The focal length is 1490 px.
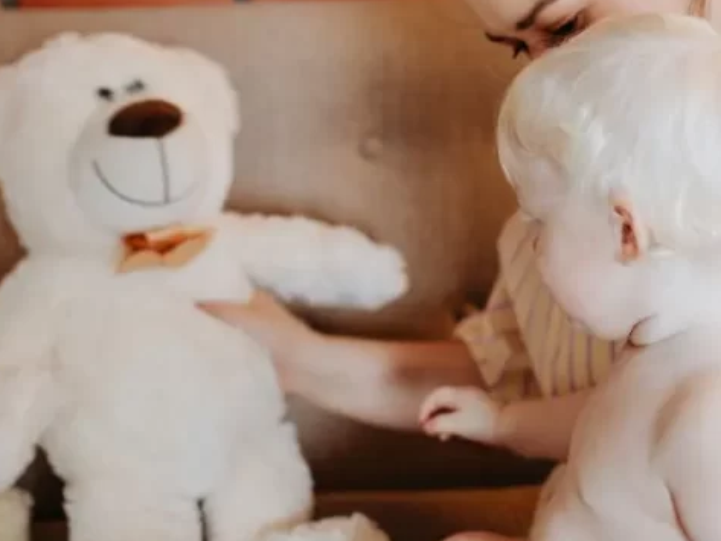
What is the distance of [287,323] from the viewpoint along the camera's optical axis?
1343 mm

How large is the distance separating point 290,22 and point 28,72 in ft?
0.91

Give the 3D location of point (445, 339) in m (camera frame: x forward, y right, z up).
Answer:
(1.45, 0.08, -0.07)

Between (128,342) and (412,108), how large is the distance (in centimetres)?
37

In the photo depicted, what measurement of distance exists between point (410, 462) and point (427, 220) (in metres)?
0.24

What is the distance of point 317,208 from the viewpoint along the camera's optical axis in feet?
4.69

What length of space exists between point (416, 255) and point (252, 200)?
0.17m

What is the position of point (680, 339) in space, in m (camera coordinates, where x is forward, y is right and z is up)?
(0.86, 0.19, -0.04)

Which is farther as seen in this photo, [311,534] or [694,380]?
[311,534]

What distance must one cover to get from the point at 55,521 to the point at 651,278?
78cm

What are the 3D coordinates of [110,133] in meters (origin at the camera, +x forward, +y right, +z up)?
(1.21, -0.20, 0.11)

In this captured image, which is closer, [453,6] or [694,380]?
[694,380]

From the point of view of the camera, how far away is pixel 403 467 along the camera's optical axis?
1466 mm

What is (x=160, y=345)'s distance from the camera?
125cm

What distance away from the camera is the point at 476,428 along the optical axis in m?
1.17

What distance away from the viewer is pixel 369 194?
4.71 feet

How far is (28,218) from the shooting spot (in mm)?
1275

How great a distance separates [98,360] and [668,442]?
57 centimetres

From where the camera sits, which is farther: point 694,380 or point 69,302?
point 69,302

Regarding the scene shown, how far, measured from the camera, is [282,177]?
1430 millimetres

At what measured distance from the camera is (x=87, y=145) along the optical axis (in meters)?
1.22
